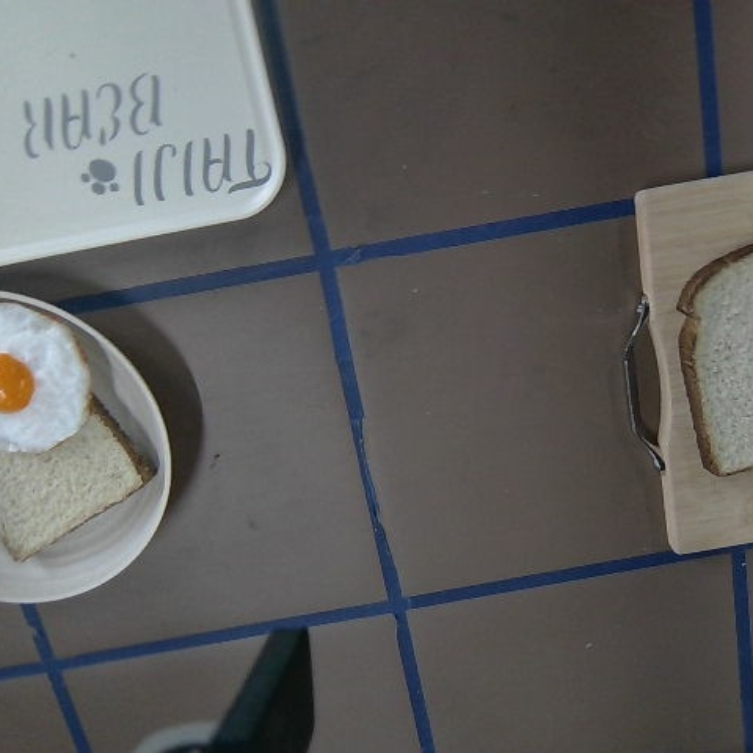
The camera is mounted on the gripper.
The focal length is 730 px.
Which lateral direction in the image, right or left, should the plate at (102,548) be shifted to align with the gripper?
Right
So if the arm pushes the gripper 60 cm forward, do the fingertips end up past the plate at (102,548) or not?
Yes
